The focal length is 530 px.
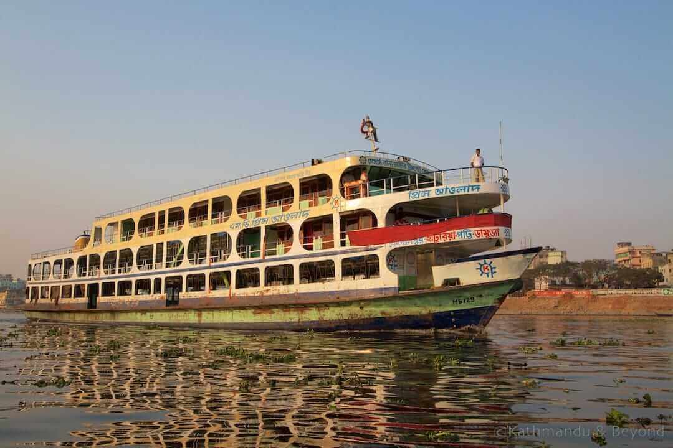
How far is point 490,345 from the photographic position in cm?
1738

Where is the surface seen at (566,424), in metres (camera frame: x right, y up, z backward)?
(2.99, -2.61, -6.94)

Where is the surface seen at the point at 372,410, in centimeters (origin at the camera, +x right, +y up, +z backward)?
(53, -272, -777)

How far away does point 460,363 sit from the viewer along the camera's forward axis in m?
12.5

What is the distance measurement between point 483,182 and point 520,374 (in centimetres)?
969

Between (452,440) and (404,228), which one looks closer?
(452,440)

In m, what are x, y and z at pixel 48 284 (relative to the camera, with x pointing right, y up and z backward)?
(-21.88, -4.56, -40.50)

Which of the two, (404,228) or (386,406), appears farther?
(404,228)

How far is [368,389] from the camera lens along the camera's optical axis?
9.32 metres

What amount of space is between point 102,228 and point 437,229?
86.5ft

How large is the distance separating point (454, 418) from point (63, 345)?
1678cm

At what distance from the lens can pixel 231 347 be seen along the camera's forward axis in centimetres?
1625

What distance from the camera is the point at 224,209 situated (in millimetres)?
29969

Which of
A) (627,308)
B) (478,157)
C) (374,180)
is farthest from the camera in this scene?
(627,308)

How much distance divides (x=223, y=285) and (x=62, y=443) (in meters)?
22.3

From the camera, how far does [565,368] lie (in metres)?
12.0

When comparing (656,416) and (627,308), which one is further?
(627,308)

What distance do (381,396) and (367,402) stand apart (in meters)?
0.51

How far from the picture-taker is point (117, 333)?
2520cm

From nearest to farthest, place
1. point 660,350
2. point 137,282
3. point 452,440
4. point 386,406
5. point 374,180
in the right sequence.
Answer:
point 452,440 < point 386,406 < point 660,350 < point 374,180 < point 137,282

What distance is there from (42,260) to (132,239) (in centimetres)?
1379

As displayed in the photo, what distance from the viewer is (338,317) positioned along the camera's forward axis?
20875mm

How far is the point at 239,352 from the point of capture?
15.0 m
